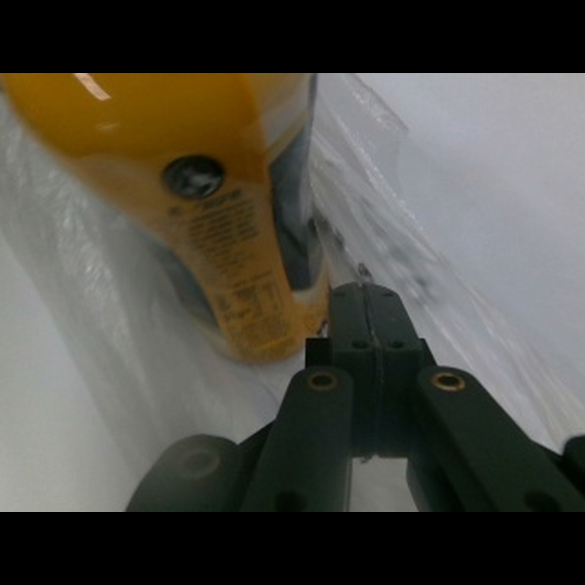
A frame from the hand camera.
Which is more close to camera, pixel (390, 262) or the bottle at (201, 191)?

bottle at (201, 191)

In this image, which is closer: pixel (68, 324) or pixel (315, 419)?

pixel (315, 419)

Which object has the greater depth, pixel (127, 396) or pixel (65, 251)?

pixel (65, 251)

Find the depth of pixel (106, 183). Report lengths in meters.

0.075

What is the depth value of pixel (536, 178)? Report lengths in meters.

0.203

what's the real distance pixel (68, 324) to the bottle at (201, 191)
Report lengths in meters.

0.140

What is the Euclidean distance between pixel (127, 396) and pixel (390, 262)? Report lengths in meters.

0.128

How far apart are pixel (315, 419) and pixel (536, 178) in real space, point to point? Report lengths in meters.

0.208

